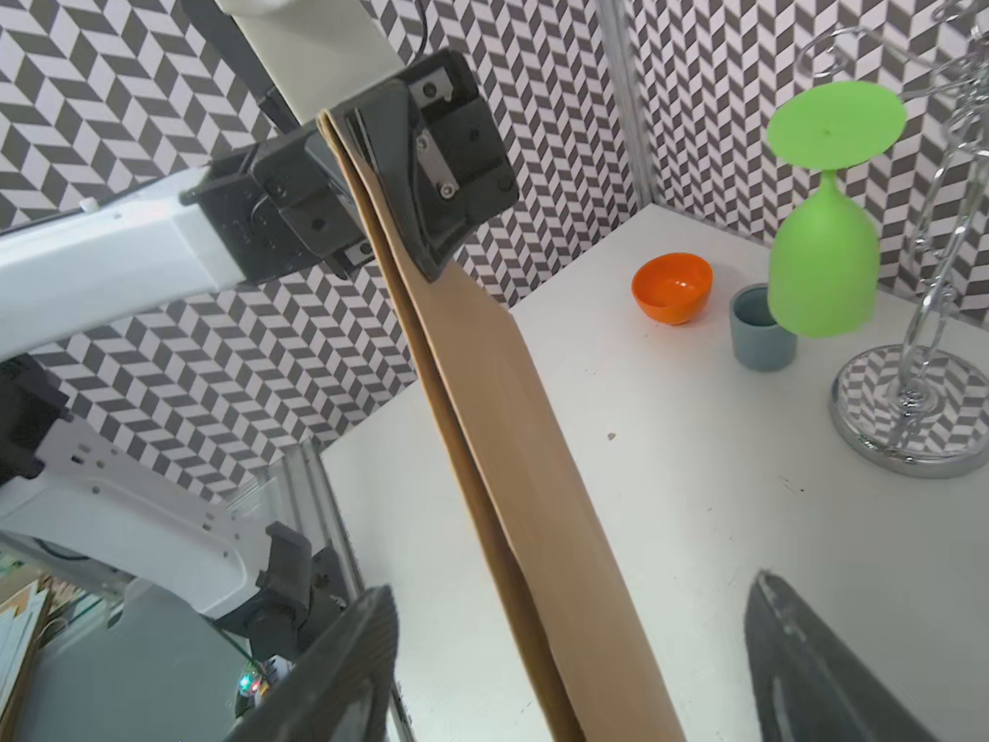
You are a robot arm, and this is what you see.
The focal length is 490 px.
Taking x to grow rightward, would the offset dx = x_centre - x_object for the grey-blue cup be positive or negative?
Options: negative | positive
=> negative
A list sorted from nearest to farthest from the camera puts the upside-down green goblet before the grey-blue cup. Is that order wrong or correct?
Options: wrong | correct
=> correct
